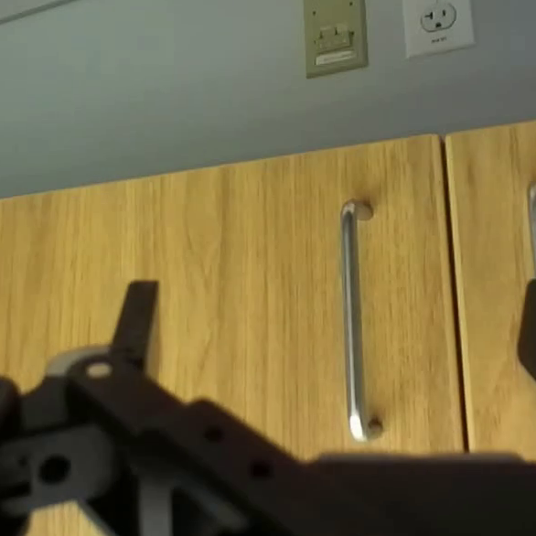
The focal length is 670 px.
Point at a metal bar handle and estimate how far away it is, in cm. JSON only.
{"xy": [355, 210], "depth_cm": 33.2}
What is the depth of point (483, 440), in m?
0.29
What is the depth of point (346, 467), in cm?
9.4
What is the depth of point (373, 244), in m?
0.33
